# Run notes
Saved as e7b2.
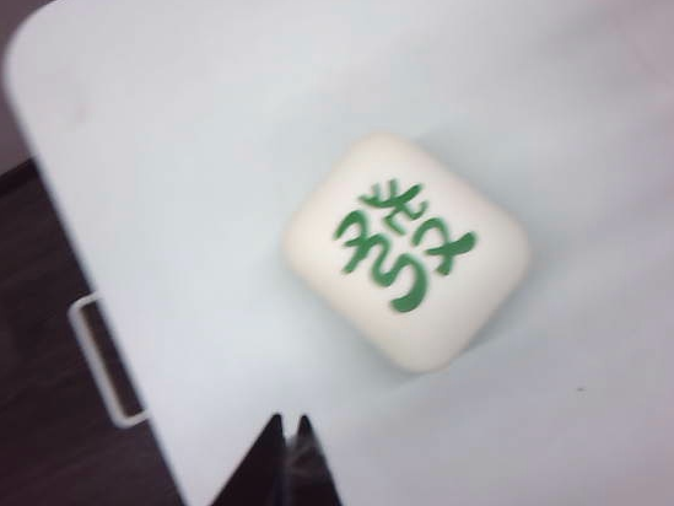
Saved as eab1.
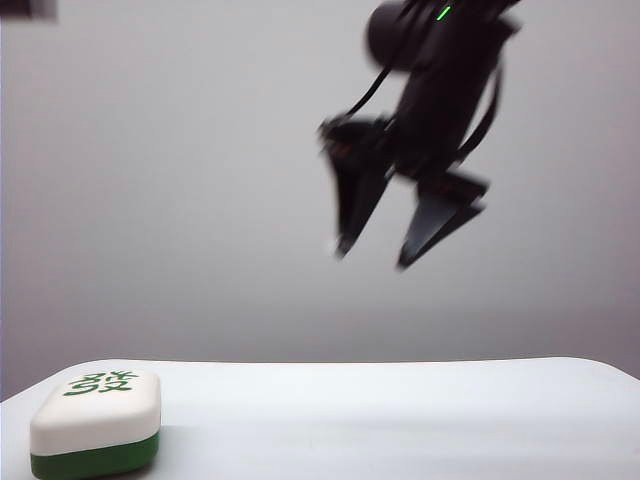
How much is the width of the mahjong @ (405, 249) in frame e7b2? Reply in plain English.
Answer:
The span of the mahjong @ (405, 249) in frame e7b2 from edge to edge is 96 millimeters.
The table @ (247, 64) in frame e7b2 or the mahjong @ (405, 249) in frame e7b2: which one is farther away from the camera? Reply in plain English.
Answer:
Measured from the camera, the farther of the table @ (247, 64) in frame e7b2 and the mahjong @ (405, 249) in frame e7b2 is the table.
